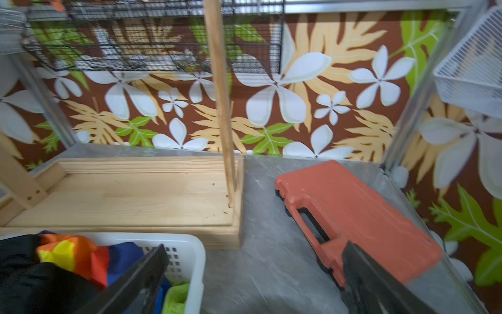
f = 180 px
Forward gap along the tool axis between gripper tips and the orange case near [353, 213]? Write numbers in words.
twenty-one centimetres

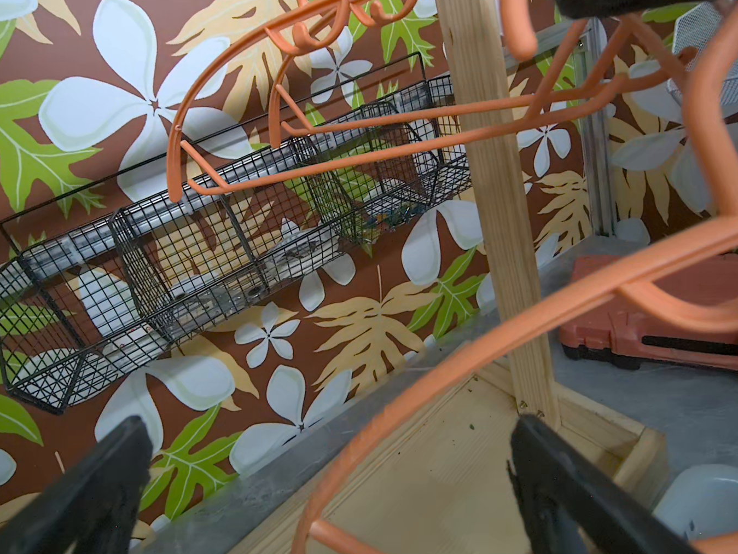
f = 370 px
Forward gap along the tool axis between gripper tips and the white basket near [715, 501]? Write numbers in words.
nine centimetres

